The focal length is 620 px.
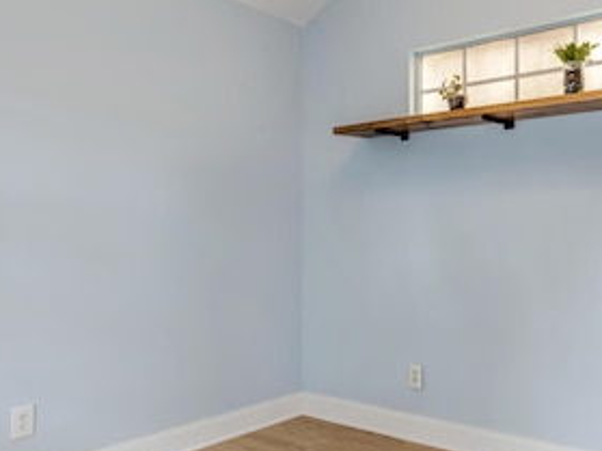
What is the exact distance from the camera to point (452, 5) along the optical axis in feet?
10.3

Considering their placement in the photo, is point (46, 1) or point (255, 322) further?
point (255, 322)

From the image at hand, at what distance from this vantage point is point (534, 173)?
9.19 ft

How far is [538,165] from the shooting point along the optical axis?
2786 millimetres

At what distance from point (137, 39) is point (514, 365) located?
7.87 ft

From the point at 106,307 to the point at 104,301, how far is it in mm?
32

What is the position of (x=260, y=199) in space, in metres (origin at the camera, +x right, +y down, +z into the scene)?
(-0.21, -0.15, 3.65)

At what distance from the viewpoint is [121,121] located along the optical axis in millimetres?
3064

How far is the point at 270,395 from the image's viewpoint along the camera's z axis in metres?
3.68

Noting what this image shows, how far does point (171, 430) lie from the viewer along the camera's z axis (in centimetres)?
320

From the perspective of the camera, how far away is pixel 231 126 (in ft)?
11.5

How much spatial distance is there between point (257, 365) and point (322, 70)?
1.80 meters

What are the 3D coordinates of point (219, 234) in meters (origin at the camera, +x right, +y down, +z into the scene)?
(-0.42, 0.05, 3.44)

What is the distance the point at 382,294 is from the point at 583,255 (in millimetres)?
1172

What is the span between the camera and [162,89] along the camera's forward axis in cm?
322

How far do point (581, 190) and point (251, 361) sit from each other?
2028 millimetres

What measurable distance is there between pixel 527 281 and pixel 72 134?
2.17 meters

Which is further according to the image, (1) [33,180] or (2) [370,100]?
(2) [370,100]

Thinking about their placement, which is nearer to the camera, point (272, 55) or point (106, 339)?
point (106, 339)

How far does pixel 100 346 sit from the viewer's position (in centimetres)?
297

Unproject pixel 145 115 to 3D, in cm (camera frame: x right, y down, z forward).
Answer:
(-72, -53, 315)
